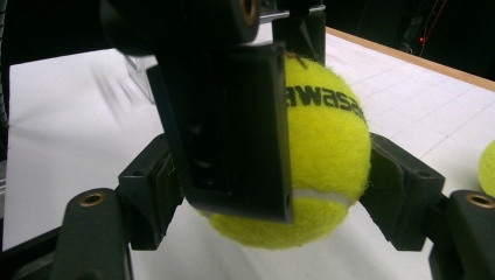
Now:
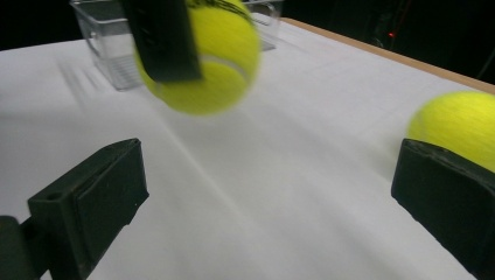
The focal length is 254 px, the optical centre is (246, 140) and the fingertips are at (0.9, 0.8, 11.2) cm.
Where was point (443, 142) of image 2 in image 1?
out of view
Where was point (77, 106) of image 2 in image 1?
[113, 120]
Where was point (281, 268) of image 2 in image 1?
out of view
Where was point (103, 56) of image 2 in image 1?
[139, 69]
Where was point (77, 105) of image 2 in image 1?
[113, 119]
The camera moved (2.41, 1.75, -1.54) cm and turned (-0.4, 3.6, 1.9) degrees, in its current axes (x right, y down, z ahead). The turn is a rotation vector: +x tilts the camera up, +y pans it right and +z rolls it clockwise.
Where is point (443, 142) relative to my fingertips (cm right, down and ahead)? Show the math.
Match in image 1: out of view, so can't triangulate
Depth ≈ 17.0 cm
Right of the camera = (x - centre x) * depth / focal length = (443 - 246) * 17.0 / 254 = 13.2 cm
Down from the camera = (y - centre y) * depth / focal length = (142 - 140) * 17.0 / 254 = 0.1 cm
From the fingertips = (right, down, depth) - fingertips = (13.2, 0.1, 17.0) - (0.9, 0.8, 11.2) = (12.3, -0.7, 5.8) cm
Between the fingers? no
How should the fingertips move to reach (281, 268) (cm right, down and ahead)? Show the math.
Match in image 1: out of view, so can't triangulate
Depth ≈ 14.0 cm
Right of the camera = (x - centre x) * depth / focal length = (281 - 246) * 14.0 / 254 = 1.9 cm
Down from the camera = (y - centre y) * depth / focal length = (268 - 140) * 14.0 / 254 = 7.1 cm
From the fingertips = (right, down, depth) - fingertips = (1.9, 7.1, 14.0) - (0.9, 0.8, 11.2) = (1.0, 6.3, 2.8) cm
Between the fingers? no
